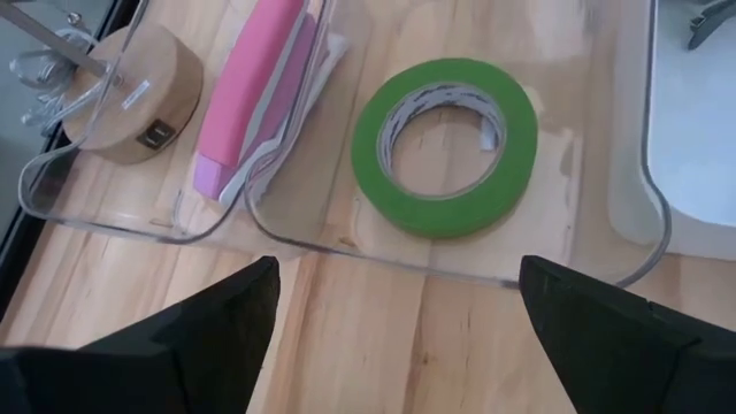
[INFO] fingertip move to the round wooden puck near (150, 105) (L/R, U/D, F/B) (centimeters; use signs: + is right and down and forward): -21.1, -3.1, +24.9
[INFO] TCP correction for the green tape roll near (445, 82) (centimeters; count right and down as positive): +3.9, -5.2
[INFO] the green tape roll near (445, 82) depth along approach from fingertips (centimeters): 16.5
